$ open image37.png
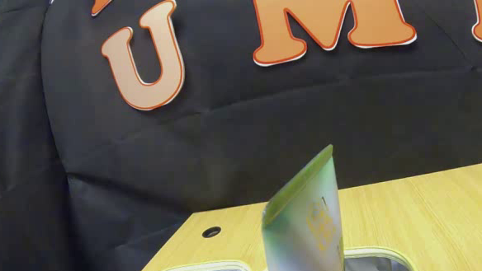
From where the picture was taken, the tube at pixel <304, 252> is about 0.082 m away.
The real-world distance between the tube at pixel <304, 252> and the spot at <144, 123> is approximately 0.772 m.
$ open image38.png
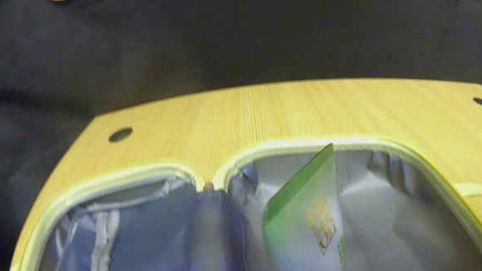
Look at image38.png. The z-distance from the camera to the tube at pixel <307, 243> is 0.085 m.
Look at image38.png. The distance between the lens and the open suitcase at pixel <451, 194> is 0.180 m.
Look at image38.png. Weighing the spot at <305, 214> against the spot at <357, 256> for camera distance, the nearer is the spot at <305, 214>.
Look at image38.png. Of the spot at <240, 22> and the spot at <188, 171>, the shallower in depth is the spot at <188, 171>.
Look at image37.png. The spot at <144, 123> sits 0.779 m from the camera.
